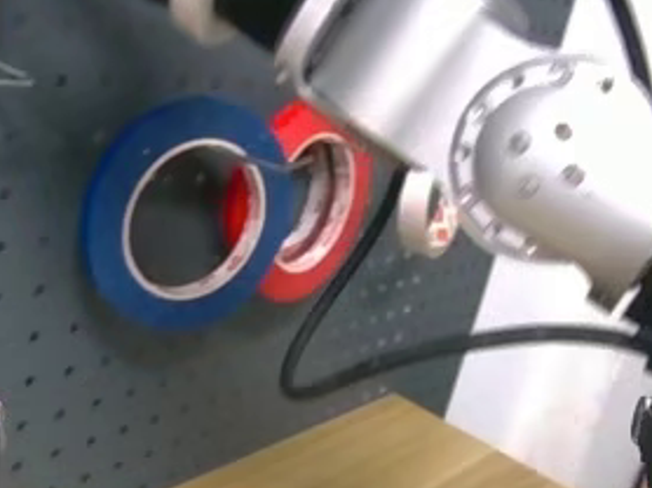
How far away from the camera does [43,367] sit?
442mm

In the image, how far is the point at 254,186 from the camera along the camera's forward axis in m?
0.468

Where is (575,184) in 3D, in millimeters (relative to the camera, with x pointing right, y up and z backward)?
(67, 16, -263)

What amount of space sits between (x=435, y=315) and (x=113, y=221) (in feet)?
1.361

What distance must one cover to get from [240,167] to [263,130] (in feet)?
0.086

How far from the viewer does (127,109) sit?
0.423 metres

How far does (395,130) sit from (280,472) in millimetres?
368

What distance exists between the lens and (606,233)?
0.862 ft

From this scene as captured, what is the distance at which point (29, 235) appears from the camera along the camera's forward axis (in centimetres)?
40.6

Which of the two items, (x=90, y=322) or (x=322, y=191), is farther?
(x=322, y=191)

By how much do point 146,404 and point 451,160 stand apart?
30.1 centimetres

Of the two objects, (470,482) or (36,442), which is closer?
(36,442)

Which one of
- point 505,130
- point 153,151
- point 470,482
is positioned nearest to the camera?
point 505,130

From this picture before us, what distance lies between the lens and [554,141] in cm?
26.3

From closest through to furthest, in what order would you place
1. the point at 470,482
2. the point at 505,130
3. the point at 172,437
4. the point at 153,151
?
1. the point at 505,130
2. the point at 153,151
3. the point at 172,437
4. the point at 470,482

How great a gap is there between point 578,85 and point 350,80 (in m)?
0.064

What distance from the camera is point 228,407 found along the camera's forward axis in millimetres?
581

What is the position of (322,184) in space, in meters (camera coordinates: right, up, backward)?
(-0.004, 0.033, -0.538)

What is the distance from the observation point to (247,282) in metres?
0.496

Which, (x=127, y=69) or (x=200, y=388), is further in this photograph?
(x=200, y=388)

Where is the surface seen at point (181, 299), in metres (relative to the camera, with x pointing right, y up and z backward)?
(-0.074, -0.028, -0.466)

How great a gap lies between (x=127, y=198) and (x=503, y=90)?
19.8 centimetres

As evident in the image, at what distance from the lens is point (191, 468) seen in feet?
1.851
